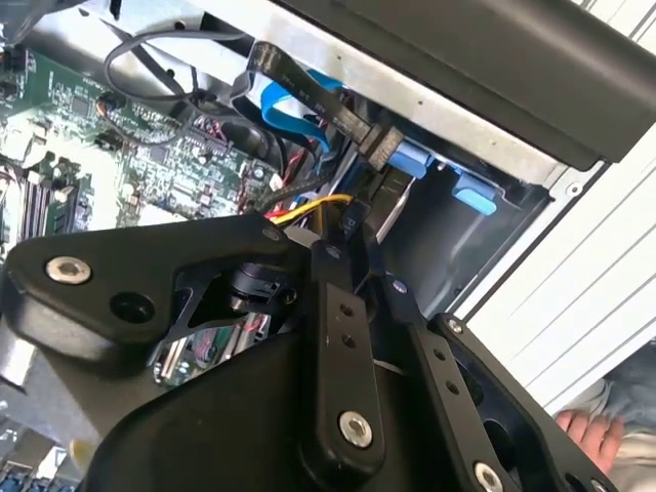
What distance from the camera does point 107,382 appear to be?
0.07 m

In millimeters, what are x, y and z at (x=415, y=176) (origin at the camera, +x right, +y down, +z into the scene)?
(32, -25, 149)

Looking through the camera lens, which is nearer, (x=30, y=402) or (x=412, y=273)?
(x=30, y=402)

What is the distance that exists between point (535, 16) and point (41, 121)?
1.049ft

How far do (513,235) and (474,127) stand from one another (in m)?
0.05

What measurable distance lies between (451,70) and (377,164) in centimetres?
3.5

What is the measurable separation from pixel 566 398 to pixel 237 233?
0.48 meters

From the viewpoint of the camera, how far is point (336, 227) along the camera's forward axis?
141 mm

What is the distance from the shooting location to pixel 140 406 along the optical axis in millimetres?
63

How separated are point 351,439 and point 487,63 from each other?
0.11 m

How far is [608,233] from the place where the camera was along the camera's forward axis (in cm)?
33.5

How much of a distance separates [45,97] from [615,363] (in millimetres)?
560

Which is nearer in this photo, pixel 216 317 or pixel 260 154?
pixel 216 317

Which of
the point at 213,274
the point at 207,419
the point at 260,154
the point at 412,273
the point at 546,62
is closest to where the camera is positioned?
the point at 207,419

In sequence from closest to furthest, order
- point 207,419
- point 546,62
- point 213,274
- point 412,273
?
point 207,419, point 213,274, point 546,62, point 412,273

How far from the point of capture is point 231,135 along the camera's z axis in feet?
0.95

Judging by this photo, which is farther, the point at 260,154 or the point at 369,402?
the point at 260,154

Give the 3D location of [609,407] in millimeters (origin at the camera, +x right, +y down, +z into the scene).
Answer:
(488, 280, 694)

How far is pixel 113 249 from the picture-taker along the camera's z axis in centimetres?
7.8

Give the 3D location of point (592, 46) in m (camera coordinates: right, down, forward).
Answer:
(0.078, -0.059, 0.118)

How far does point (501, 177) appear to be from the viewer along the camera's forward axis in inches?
5.99

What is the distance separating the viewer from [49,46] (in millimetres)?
274

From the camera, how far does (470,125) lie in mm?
129
